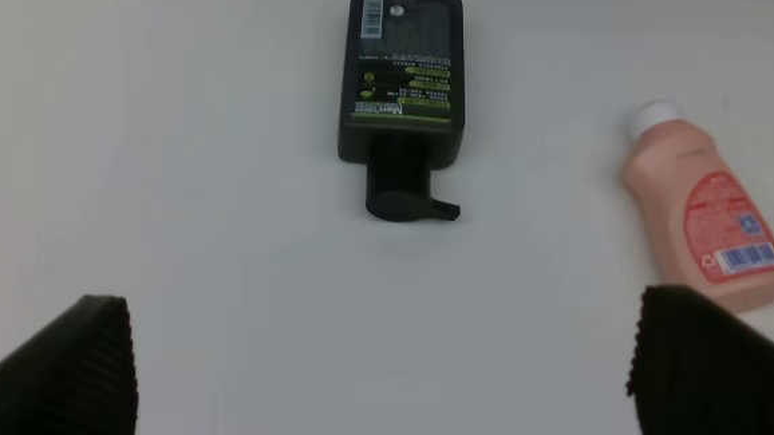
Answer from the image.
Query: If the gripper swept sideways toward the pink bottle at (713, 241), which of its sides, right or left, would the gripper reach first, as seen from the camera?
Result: left
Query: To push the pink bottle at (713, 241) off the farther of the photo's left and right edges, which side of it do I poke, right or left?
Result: right
